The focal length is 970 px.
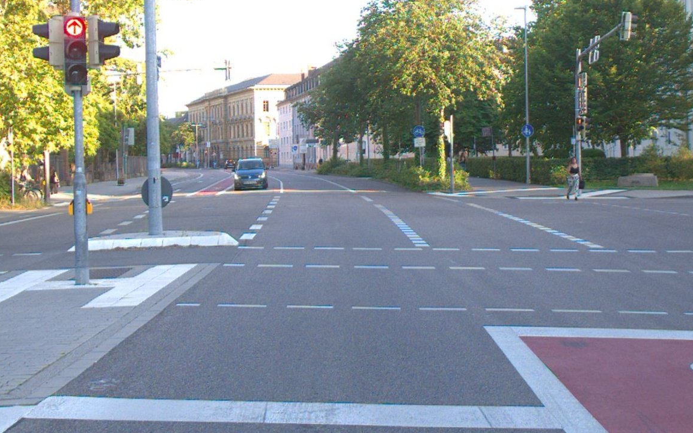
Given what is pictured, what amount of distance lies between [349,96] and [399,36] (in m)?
25.4

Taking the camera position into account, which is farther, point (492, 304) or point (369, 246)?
point (369, 246)

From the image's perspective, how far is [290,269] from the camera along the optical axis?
13.5 m

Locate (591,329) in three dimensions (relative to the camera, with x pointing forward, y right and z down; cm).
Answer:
(894, 224, 99)

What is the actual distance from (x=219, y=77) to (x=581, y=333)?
119ft

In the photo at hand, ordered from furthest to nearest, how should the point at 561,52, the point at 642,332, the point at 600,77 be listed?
the point at 561,52 → the point at 600,77 → the point at 642,332

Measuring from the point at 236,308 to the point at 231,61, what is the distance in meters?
34.7

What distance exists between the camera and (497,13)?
141 feet

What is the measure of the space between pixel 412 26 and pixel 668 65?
44.6 feet

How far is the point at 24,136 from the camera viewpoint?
39.3 m

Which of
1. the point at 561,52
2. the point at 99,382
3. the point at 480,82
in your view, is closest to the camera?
the point at 99,382

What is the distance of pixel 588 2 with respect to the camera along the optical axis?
161 feet

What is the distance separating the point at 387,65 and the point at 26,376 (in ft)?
136

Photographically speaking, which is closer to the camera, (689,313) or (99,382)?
(99,382)

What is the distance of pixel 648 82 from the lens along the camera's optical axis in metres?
45.8

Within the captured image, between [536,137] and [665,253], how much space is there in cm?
4019

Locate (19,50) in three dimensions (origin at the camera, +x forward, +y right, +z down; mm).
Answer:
(32003, -10865, -5257)

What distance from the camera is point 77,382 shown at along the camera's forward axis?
668 centimetres

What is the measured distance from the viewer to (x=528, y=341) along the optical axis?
8.29m

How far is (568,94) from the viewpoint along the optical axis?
155 feet

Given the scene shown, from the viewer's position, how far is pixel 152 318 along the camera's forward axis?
30.5 feet

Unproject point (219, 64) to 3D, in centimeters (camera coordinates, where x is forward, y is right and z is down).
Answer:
(4335, -570, -651)

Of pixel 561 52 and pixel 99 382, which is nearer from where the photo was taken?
pixel 99 382
